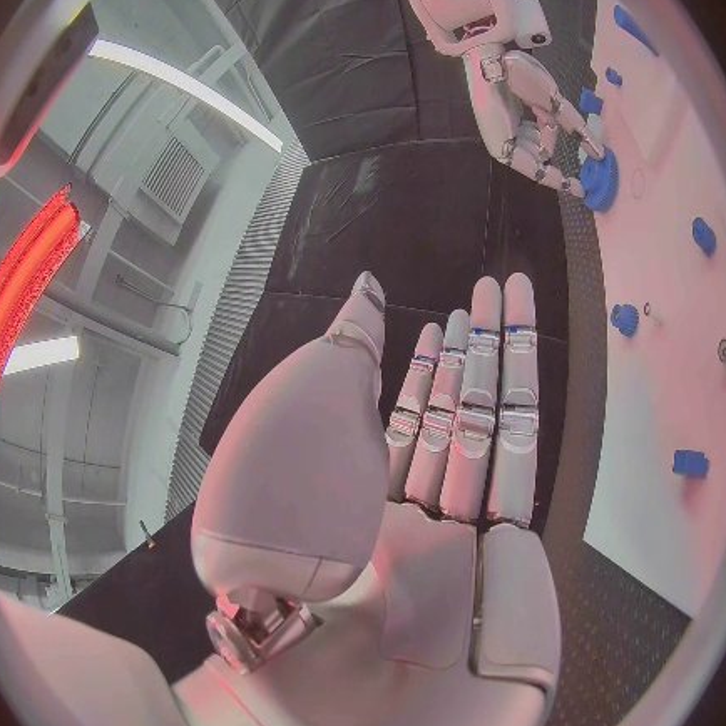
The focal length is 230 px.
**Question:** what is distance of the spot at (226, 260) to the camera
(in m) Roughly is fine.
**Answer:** It's about 1.32 meters away.

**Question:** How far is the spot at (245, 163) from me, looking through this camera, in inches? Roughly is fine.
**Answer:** 60 inches.

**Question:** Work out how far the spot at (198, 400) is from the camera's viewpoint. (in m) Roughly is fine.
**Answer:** It's about 1.14 meters away.

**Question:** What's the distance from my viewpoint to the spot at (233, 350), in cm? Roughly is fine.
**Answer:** 110 centimeters.

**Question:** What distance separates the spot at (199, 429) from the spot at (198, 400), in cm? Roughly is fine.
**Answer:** Roughly 15 centimeters in a straight line.

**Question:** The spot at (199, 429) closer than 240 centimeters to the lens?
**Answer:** yes

